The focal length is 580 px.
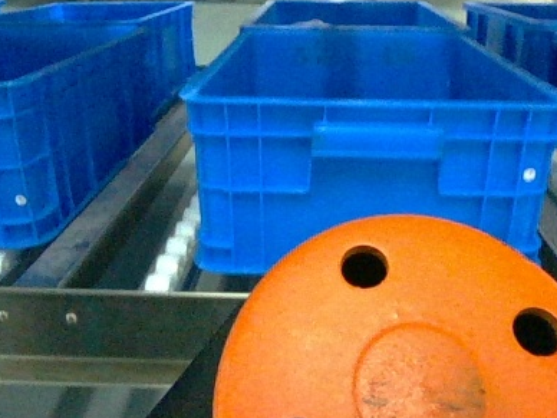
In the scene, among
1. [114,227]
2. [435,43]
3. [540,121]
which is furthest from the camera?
[435,43]

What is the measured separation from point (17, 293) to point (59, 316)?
0.038 m

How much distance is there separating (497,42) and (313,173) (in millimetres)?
724

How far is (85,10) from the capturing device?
1.328 metres

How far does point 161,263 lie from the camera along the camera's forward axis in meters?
0.566

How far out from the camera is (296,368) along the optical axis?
0.068 m

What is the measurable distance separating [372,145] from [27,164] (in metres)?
0.323

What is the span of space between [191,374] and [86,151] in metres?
0.632

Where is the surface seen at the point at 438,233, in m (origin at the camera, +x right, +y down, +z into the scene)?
(0.020, 0.003, 0.071)

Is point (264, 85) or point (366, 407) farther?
point (264, 85)

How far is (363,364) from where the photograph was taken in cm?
6.7

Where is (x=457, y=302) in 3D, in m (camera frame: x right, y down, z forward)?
(0.021, 0.011, 0.068)

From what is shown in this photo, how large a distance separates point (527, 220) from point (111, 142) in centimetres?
51.8

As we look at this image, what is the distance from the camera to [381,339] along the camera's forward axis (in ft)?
0.221

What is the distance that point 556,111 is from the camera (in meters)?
0.446

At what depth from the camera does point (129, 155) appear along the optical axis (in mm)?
823

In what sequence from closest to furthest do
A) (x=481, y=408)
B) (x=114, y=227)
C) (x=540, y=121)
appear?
(x=481, y=408) < (x=540, y=121) < (x=114, y=227)

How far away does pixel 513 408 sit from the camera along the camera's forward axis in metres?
0.065

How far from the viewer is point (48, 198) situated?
589 mm

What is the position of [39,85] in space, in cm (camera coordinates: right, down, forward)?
(-22.1, -11.5, 54.5)

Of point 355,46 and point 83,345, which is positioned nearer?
point 83,345

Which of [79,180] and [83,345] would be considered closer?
[83,345]
